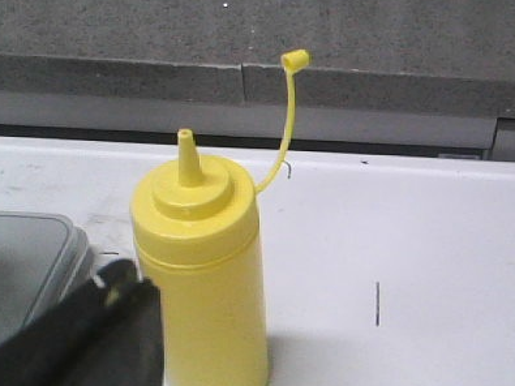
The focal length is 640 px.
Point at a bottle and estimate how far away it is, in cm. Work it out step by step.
Pixel: (194, 205)
Edge pixels: (133, 221), (260, 237)
Apparent size = sqrt((260 - 133)**2 + (237 - 221)**2) = 128 px
Physical size ~ 6.2 cm
Distance from the camera = focal length * physical size / apparent size = 640 * 6.2 / 128 = 31.0 cm
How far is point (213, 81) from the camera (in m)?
0.545
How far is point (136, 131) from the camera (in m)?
0.599
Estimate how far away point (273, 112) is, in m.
0.574
